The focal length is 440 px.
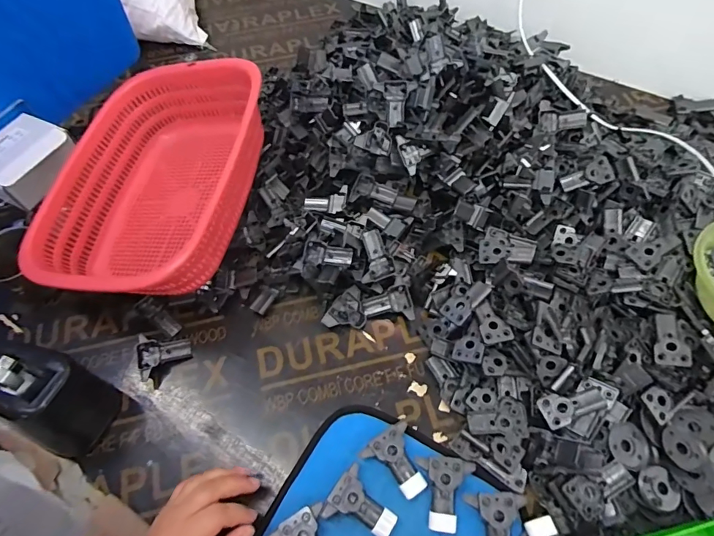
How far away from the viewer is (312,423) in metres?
0.48

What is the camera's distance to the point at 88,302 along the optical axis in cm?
54.8

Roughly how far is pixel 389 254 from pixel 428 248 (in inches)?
2.95

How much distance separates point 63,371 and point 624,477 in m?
0.54

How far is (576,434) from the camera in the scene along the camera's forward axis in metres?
0.45

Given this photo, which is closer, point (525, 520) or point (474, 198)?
point (525, 520)

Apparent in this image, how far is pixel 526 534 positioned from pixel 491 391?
134 mm

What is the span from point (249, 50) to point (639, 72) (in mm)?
669

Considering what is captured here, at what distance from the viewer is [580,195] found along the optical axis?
22.93 inches

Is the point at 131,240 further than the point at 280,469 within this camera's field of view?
Yes

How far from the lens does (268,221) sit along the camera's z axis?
57.8 centimetres

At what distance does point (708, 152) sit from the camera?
0.65m

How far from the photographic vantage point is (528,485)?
451 mm

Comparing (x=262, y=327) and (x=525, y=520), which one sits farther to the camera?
(x=262, y=327)

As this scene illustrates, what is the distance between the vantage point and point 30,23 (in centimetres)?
53.4

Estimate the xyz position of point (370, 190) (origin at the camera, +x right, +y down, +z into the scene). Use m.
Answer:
(0.018, -0.106, 0.608)

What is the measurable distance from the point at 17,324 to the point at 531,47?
78.4cm

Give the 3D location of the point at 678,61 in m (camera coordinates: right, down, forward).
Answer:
(0.491, -0.316, 0.702)

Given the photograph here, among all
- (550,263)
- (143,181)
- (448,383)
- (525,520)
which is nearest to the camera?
(525,520)

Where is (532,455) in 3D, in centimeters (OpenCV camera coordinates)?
(17.4, 18.6, 44.7)

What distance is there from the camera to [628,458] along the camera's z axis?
0.44 meters

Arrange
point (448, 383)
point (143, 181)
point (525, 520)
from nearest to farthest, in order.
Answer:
1. point (525, 520)
2. point (448, 383)
3. point (143, 181)

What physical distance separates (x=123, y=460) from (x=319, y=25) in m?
0.79
